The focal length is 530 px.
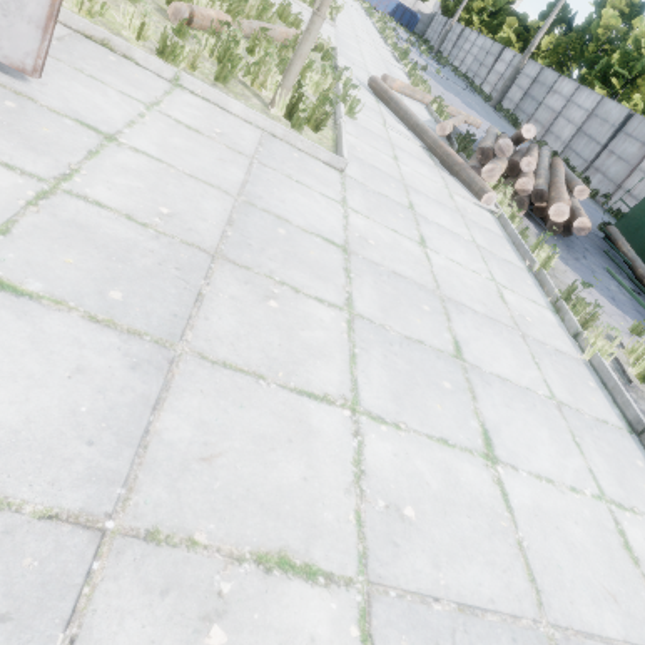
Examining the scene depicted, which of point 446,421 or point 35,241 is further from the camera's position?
point 446,421

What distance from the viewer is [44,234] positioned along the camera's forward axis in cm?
304

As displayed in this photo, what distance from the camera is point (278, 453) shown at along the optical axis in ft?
8.58

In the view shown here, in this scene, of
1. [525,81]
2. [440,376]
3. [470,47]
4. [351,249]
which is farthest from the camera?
[470,47]

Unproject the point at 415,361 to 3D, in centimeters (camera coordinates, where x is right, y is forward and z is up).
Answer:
(68, 383, -27)

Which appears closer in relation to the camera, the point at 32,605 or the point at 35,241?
the point at 32,605

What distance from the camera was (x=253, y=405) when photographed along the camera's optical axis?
2.78 m

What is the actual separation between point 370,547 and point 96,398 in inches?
52.4

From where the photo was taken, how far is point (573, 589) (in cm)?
281

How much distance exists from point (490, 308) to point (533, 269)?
2340 mm

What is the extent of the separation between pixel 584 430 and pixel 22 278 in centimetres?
403

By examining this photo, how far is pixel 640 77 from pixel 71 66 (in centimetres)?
3038

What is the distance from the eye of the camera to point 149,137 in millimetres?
4549

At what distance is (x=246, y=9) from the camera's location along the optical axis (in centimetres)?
910

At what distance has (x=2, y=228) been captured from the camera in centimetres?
294

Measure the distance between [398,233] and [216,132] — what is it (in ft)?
6.89

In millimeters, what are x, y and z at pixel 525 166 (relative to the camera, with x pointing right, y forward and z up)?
(4139, 10189, 3196)

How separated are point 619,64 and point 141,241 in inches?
1214

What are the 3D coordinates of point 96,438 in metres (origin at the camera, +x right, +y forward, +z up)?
(-0.85, 2.27, -0.44)

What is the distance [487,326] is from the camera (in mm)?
4932

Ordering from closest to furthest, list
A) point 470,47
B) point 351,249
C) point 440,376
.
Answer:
point 440,376
point 351,249
point 470,47

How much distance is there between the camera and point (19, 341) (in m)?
2.46
